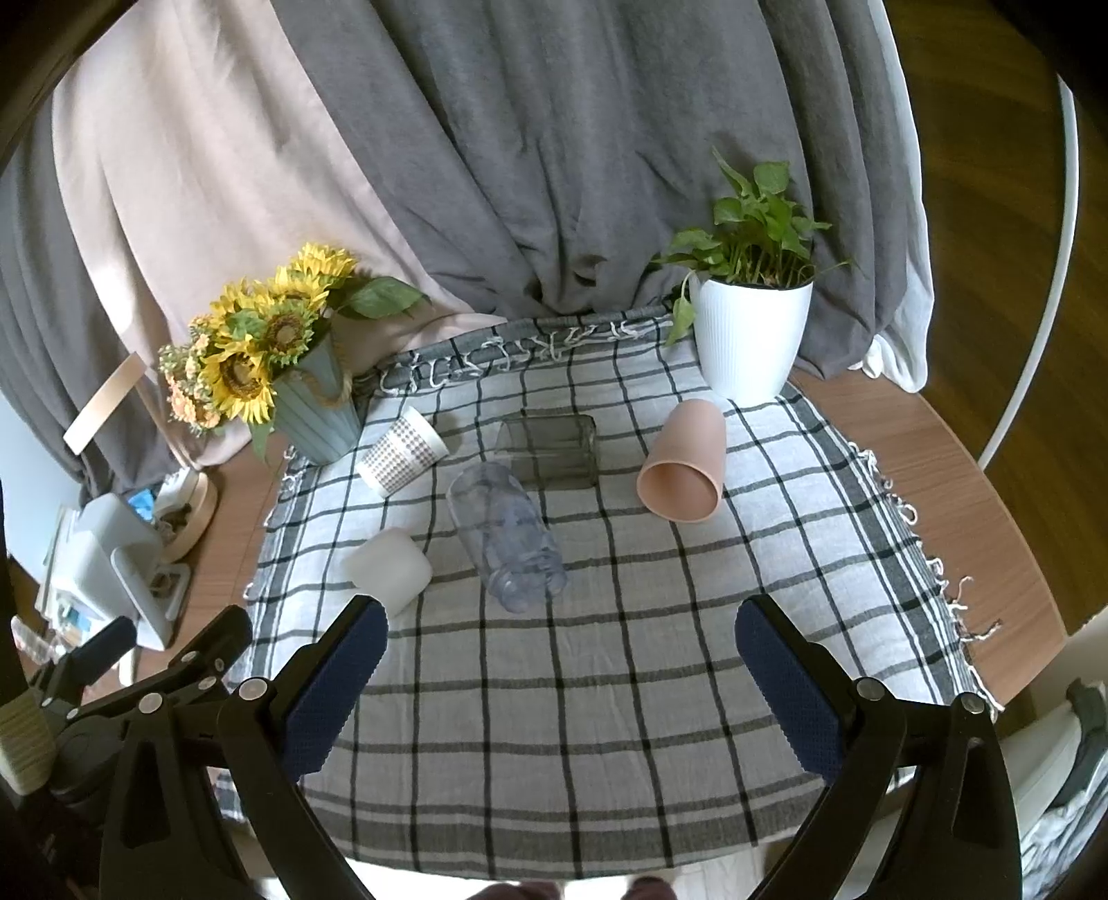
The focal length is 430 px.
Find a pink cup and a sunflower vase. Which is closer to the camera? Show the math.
Pink cup: pixel (684, 462), depth ≈ 33.0 cm
Sunflower vase: pixel (316, 409), depth ≈ 46.7 cm
Compare the depths: 33.0 < 46.7
Closer: pink cup
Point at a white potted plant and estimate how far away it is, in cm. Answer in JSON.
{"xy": [752, 340], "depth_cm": 39.5}
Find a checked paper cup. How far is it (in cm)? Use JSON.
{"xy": [404, 452], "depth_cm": 44.0}
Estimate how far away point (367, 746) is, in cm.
27.6
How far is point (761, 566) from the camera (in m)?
0.330
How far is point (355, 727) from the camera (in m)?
0.288
